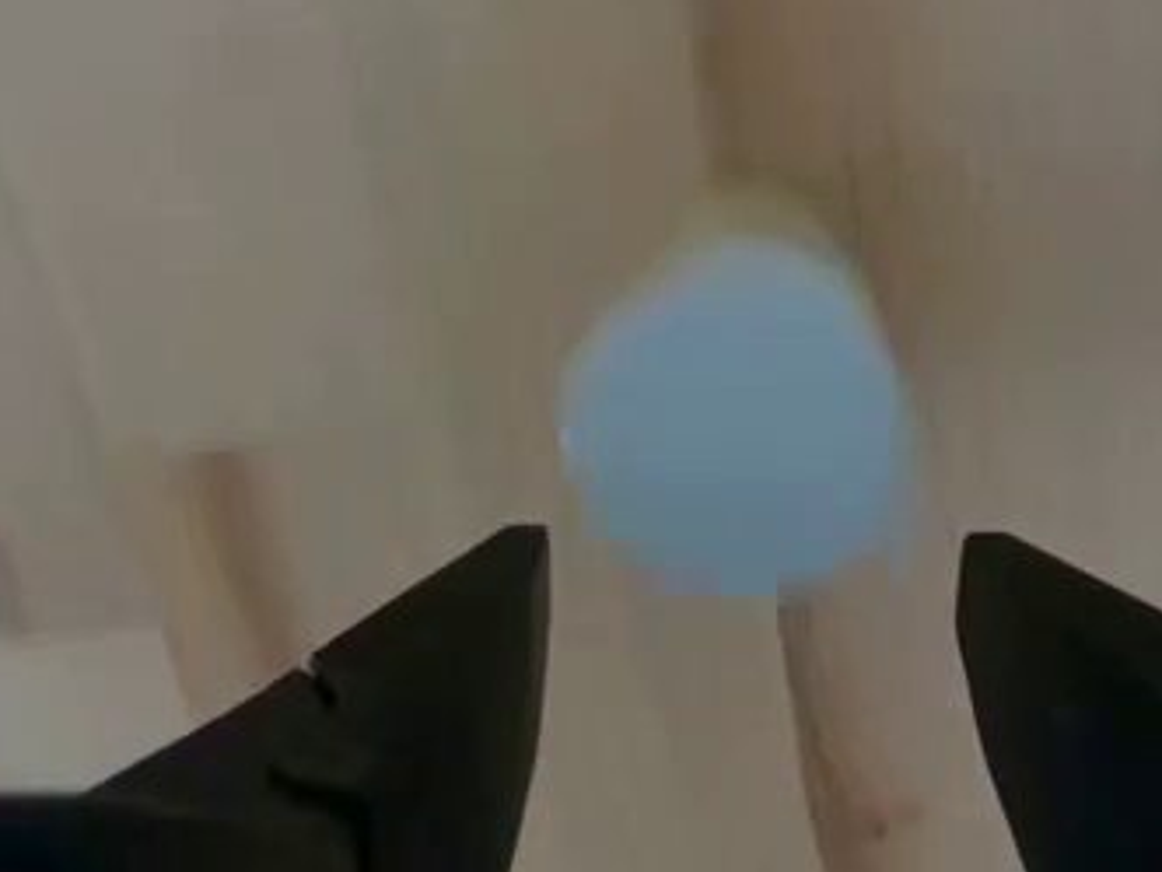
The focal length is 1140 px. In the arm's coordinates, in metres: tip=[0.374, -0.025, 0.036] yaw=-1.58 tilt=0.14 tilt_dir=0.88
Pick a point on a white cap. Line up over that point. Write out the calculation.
White cap: at (736, 414)
Spot straight below the gripper: (786, 446)
Error right in the image ≈ -0.004 m
Error up in the image ≈ 0.021 m
Image right, in the arm's axes = (cos(yaw), sin(yaw)) = (cos(-1.58), sin(-1.58)) = (-0.009, -1.000)
Image up, in the arm's axes = (-sin(yaw), cos(yaw)) = (1.000, -0.009)
Move = error right · image right + error up · image up = -0.004 · (-0.009, -1.000) + 0.021 · (1.000, -0.009) = (0.021, 0.004) m
New position = tip + move = (0.374, -0.025) + (0.021, 0.004) = (0.395, -0.021) m
Length of the move = √(0.021² + 0.004²) = 0.021 m
Lined up before moving (within 0.02 m)? 0.021 ≥ 0.02, so no
